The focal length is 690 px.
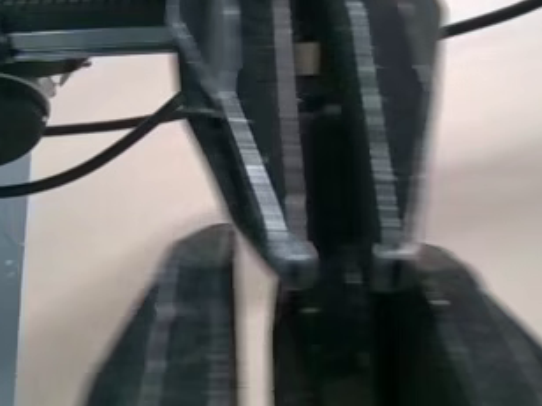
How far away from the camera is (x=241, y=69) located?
0.281 feet

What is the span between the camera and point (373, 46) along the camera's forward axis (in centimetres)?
9.3

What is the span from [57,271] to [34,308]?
26mm

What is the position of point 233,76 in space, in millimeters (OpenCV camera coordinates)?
(-5, -16, 85)

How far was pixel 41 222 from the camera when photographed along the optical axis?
1.446 feet

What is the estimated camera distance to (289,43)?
88 mm

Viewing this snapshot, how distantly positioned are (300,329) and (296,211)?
16mm

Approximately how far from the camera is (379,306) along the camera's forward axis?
82 mm

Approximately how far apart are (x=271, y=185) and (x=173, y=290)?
16 millimetres

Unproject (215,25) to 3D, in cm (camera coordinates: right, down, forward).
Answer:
(-0.7, -2.4, 9.3)

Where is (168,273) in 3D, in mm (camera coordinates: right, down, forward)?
(-11, 8, 76)

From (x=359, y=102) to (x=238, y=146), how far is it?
1.8cm

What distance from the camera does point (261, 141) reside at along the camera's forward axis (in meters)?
0.080

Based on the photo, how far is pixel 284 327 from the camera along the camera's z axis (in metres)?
0.087

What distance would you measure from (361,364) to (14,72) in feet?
0.692

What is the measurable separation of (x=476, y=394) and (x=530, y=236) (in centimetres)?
27.8

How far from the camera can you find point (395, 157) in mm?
81

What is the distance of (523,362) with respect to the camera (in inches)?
2.70
